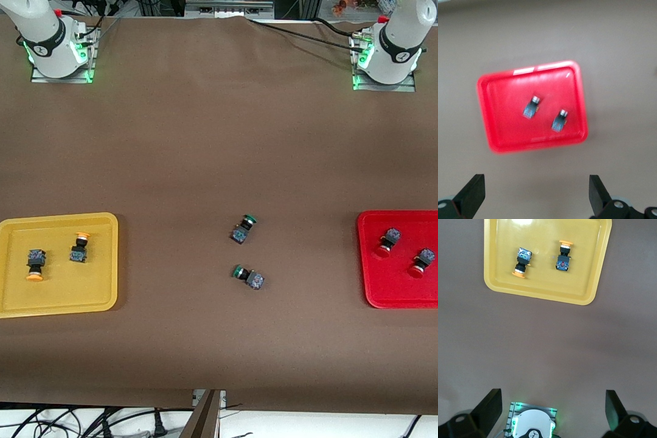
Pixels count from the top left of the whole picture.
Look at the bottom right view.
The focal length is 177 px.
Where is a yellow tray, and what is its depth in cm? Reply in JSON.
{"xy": [553, 289], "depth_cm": 56.4}
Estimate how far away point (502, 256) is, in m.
0.516
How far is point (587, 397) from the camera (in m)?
0.739
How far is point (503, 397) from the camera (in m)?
0.715
